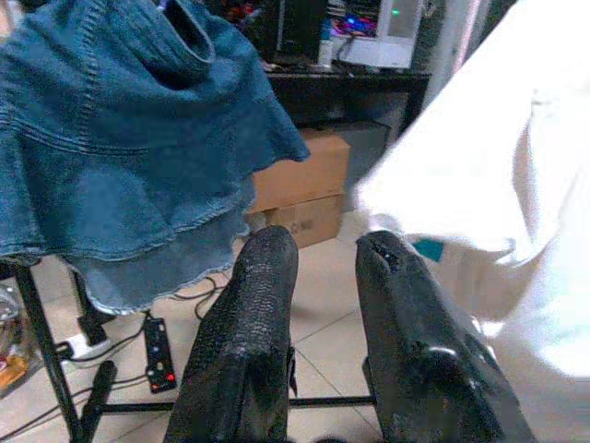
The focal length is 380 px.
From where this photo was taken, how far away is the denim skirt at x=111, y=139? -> 41.5 cm
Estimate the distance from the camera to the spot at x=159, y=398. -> 90.5 cm
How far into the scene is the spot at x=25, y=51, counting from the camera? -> 34.2 cm
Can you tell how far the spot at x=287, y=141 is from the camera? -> 62.1 cm
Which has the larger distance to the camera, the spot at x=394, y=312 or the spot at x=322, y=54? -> the spot at x=322, y=54
